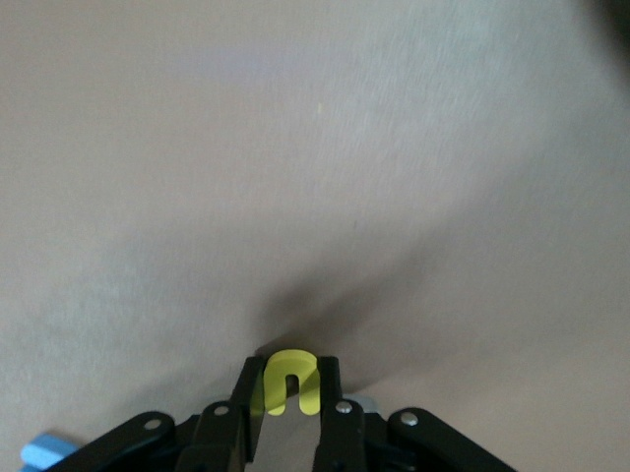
### i need the depth for the small yellow letter @ (290, 363)
[meters] Tell me briefly.
0.148 m.

### Can you tell how far the surface at (535, 33) is from the camera, in meters? Tell me briefly.
Estimated at 0.142 m.

### What is the distance between the camera and the surface at (143, 26), in meters? Tell me briefly.
I'd say 0.146 m.

### depth from camera for the surface at (512, 239)
[meters] Tell me briefly.
Estimated at 0.151 m.

### How much distance separates the camera from the surface at (409, 304), in meters? Tell me briefly.
0.155 m or so.

### How far is the surface at (196, 52) from me, looking through this camera, in meters? Tell me briefly.
The surface at (196, 52) sits about 0.147 m away.

### How far into the scene is the surface at (92, 326), counting from the camera, in meters? Tell me briefly.
It's about 0.160 m away.

